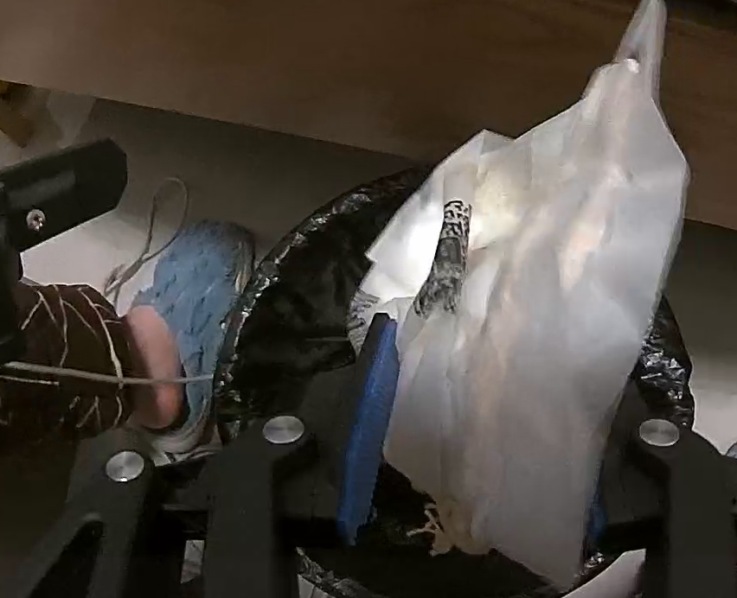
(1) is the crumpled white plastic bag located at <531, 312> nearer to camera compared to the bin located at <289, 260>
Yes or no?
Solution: Yes
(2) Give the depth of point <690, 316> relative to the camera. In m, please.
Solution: Approximately 0.496 m
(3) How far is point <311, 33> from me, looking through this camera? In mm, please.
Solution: Approximately 235 mm
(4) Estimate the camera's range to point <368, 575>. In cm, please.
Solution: Approximately 29.1 cm
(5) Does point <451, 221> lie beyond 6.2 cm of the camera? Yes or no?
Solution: Yes
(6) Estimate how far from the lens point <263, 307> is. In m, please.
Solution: Approximately 0.337 m
